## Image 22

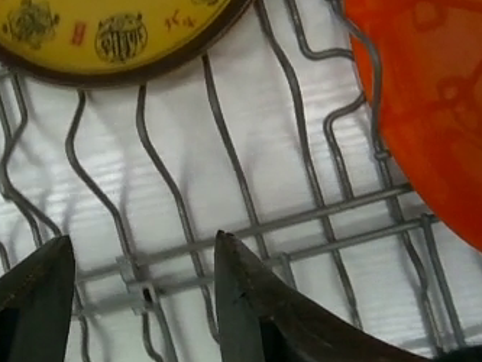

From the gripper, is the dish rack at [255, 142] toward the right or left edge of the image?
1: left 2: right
2: right
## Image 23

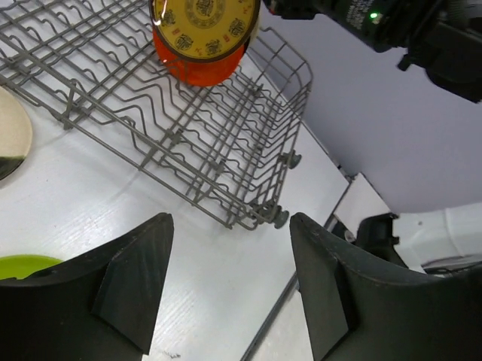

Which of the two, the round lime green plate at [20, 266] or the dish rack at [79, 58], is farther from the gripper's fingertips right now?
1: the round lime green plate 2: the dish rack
2: the dish rack
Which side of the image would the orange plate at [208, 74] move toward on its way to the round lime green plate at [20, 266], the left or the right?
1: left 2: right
1: left
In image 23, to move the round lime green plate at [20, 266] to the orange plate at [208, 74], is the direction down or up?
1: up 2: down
1: up
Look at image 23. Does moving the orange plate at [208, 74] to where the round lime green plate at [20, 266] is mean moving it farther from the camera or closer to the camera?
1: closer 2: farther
1: closer
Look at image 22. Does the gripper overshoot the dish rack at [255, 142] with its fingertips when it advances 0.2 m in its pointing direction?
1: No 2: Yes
2: Yes
